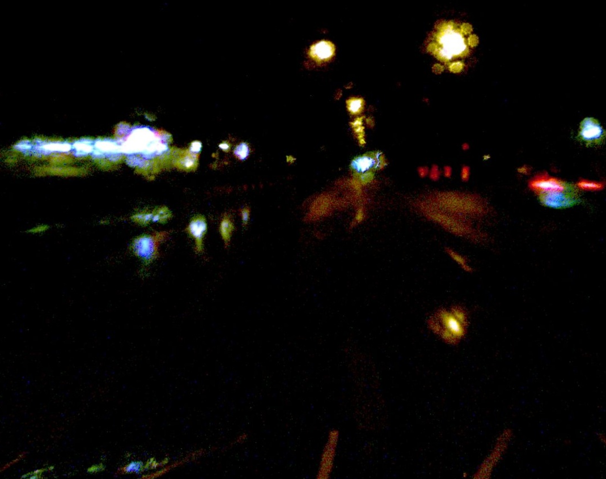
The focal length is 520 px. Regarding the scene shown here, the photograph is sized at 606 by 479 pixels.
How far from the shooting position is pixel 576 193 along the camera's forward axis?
1375 centimetres

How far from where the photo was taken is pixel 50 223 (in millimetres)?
17651

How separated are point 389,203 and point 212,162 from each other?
532 inches

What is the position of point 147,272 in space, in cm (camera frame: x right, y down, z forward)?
(-234, 48, 821)

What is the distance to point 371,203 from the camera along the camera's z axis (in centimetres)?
2494

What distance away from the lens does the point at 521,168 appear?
46.8 metres

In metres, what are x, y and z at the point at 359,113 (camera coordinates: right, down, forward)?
(7.07, -15.45, 61.73)

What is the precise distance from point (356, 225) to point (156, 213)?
759 centimetres

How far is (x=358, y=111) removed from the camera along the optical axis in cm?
6154

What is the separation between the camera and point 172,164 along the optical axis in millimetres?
37861

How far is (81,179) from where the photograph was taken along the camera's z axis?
30652 millimetres

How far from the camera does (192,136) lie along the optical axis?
3662cm

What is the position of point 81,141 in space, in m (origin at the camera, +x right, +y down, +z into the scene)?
(-14.22, -6.39, 33.99)

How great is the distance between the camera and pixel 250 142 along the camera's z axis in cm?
3920
